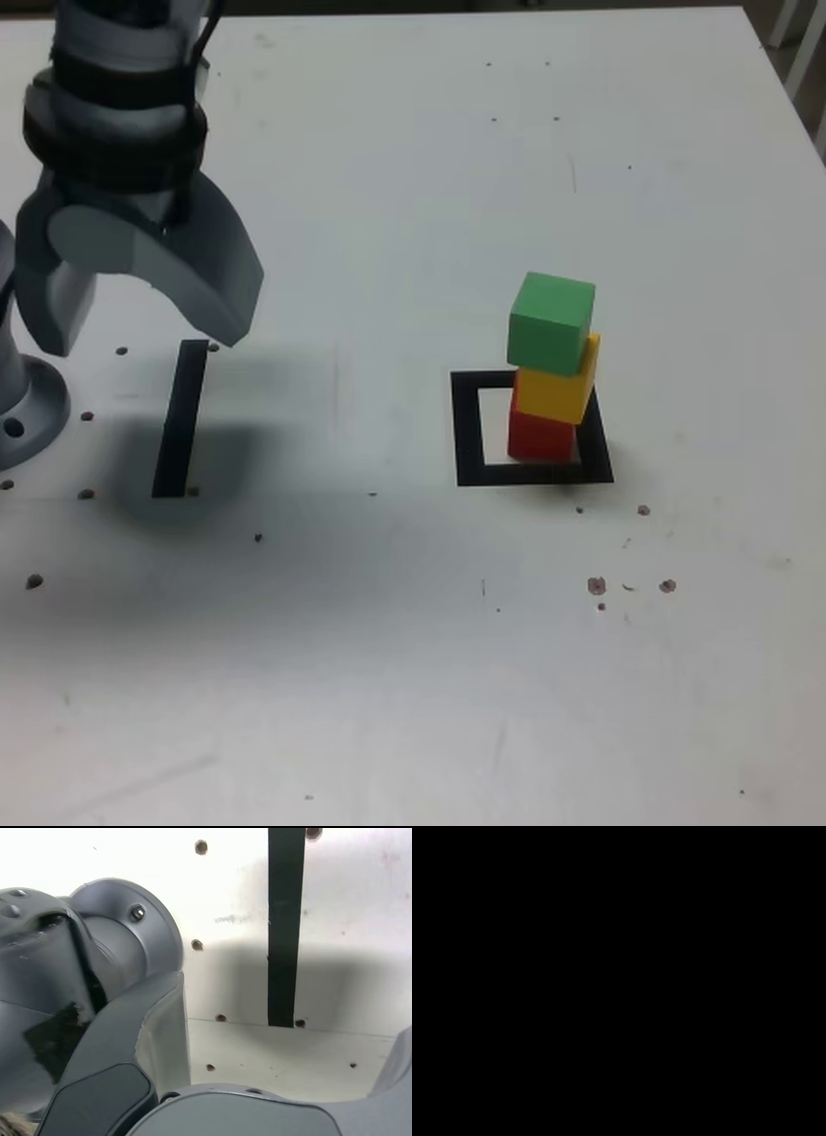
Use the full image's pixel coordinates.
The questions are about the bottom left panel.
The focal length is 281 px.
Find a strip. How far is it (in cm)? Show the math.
Location: (284, 927)
Edge pixels: (268, 927), (299, 927)
Size in the image = 299 - 268 = 31 px
Physical size ≈ 2.0 cm
Distance = focal length * physical size / size in the image = 281 * 2.0 / 31 = 18.1 cm
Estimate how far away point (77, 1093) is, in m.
0.068
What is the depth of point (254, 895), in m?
0.181
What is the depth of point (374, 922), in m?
0.168
